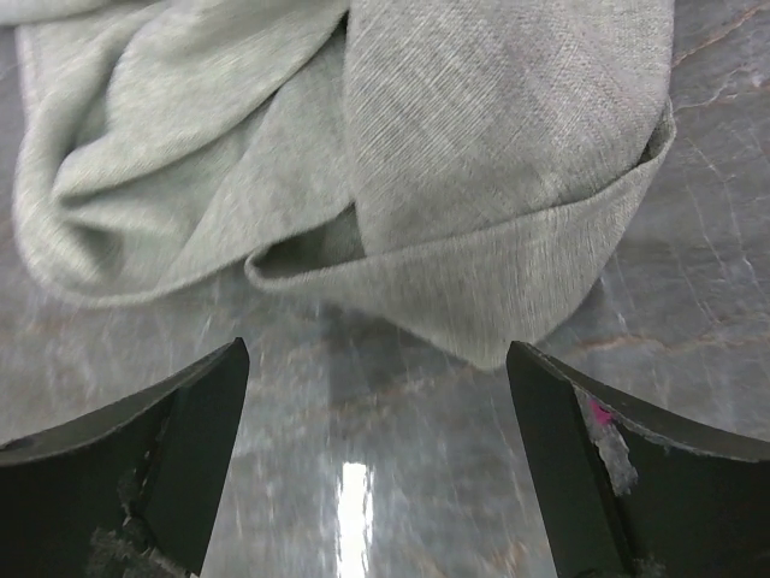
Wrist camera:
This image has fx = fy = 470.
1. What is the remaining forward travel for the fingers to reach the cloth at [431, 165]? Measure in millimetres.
About 33 millimeters along the axis.
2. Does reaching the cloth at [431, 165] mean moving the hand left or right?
Confirmed: right.
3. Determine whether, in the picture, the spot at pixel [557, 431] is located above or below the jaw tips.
In the picture, the spot at pixel [557, 431] is below the jaw tips.
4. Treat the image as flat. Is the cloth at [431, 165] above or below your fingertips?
In the image, the cloth at [431, 165] is above the fingertips.
